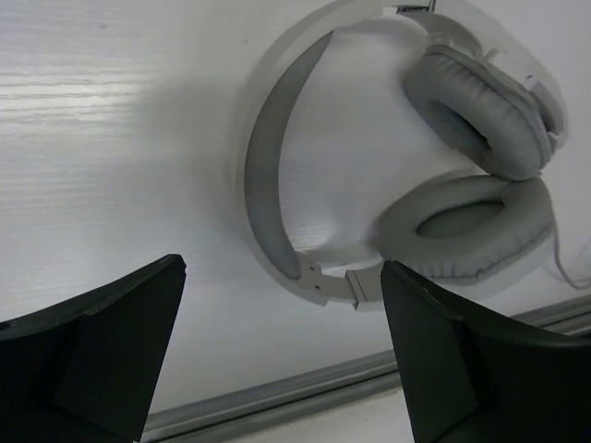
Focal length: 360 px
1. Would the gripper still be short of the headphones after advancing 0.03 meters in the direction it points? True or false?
true
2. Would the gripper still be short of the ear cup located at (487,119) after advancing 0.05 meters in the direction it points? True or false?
true
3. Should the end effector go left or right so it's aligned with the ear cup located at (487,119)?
right
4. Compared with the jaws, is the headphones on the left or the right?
right
